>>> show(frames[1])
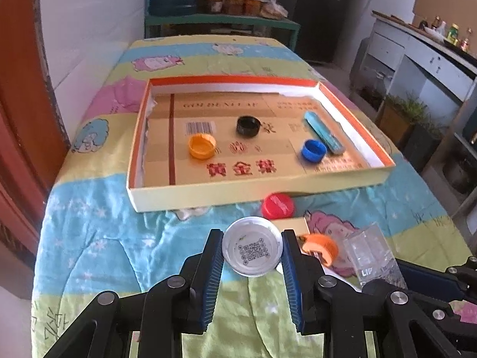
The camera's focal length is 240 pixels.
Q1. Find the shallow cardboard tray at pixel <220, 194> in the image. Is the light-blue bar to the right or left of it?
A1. right

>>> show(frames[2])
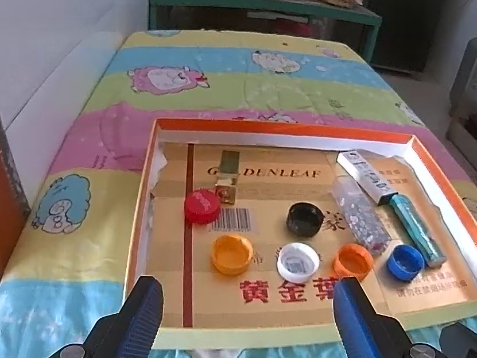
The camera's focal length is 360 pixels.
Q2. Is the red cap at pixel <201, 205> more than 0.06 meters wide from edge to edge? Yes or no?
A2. no

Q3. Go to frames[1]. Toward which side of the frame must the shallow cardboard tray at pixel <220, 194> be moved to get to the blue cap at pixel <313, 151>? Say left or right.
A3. right

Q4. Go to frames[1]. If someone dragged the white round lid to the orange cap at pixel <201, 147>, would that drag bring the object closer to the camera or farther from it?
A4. farther

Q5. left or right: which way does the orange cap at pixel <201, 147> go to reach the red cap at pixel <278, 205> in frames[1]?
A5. right

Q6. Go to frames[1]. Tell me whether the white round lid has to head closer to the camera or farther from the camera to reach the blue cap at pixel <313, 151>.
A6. farther

